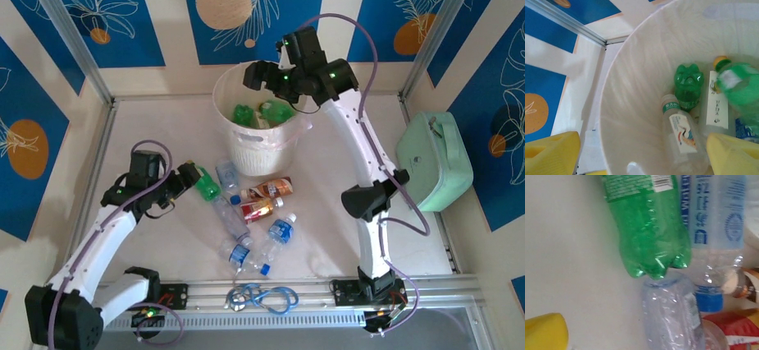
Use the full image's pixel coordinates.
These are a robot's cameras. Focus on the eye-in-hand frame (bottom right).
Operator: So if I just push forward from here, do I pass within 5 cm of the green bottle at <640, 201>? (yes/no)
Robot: Yes
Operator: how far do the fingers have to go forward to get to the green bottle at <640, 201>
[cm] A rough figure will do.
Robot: 11 cm
